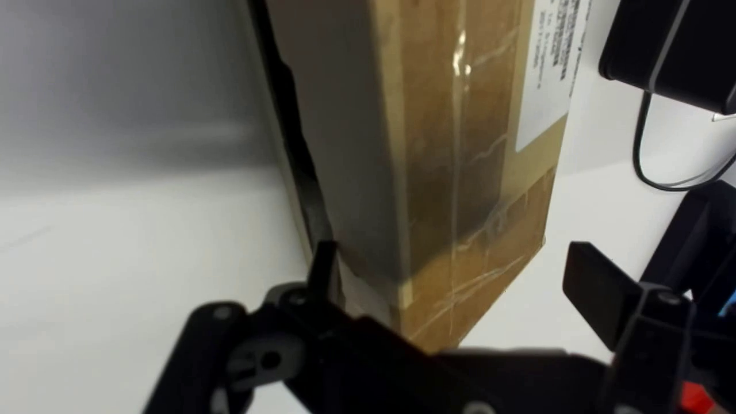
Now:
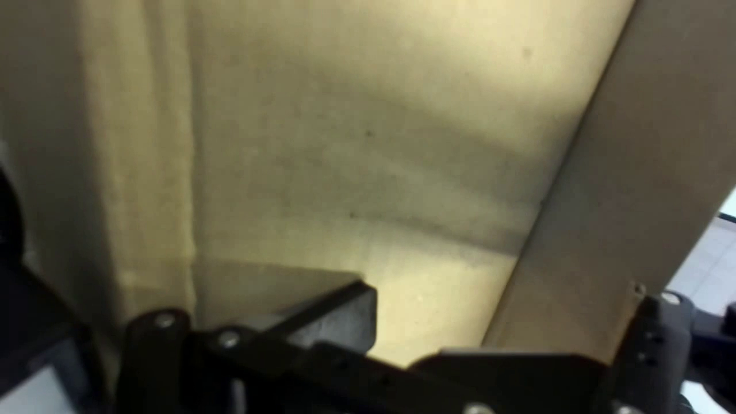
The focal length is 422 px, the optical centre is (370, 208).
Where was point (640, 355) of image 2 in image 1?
on the gripper
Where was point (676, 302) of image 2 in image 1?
on the gripper
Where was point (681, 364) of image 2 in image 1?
on the gripper
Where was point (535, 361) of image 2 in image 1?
on the gripper
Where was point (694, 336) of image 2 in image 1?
on the gripper
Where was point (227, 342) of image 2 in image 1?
on the gripper
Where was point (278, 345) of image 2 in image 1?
on the gripper
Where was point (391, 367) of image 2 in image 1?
on the gripper
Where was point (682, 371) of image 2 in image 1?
on the gripper
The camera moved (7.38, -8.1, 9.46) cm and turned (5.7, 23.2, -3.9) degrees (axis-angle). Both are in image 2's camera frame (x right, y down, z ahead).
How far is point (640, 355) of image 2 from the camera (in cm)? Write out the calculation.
Same point in image 1: it moves with the camera, so can't triangulate
Depth ~ 8.7 cm
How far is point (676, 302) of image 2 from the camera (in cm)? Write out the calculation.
Same point in image 1: it moves with the camera, so can't triangulate
Depth ~ 11.6 cm
